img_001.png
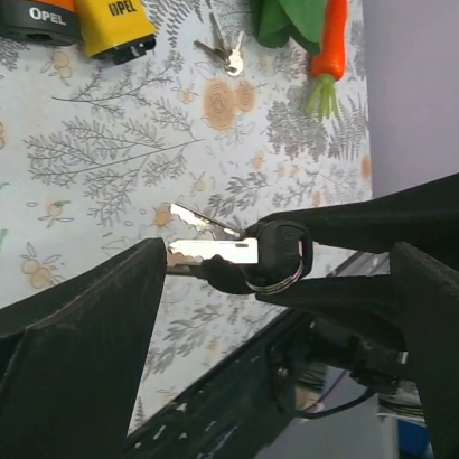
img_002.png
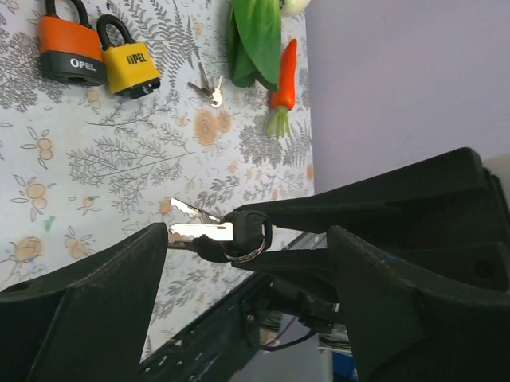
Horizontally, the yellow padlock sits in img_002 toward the left.
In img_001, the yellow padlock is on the left.
